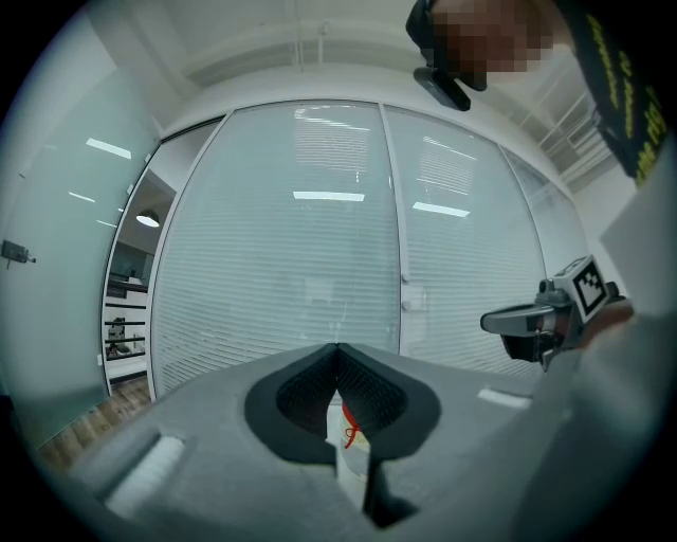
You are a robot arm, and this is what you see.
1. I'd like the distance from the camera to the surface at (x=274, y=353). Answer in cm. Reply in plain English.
The distance from the camera to the surface at (x=274, y=353) is 48.2 centimetres.
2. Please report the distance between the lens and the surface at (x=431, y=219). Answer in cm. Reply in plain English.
In this image, the depth of the surface at (x=431, y=219) is roughly 59.3 centimetres.
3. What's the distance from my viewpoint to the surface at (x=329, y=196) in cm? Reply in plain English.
The surface at (x=329, y=196) is at a depth of 60.7 centimetres.
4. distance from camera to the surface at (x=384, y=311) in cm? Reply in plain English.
Looking through the camera, the surface at (x=384, y=311) is about 52.5 centimetres away.
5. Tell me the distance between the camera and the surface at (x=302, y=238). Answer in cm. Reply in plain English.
Looking through the camera, the surface at (x=302, y=238) is about 56.7 centimetres away.
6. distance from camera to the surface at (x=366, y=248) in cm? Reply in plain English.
The camera sees the surface at (x=366, y=248) at a depth of 56.9 centimetres.
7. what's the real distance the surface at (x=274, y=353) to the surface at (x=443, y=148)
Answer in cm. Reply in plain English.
Taking depth into account, the surface at (x=274, y=353) and the surface at (x=443, y=148) are 133.5 centimetres apart.
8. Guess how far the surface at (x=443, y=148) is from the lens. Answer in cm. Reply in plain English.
As far as I can tell, the surface at (x=443, y=148) is 70.9 centimetres from the camera.
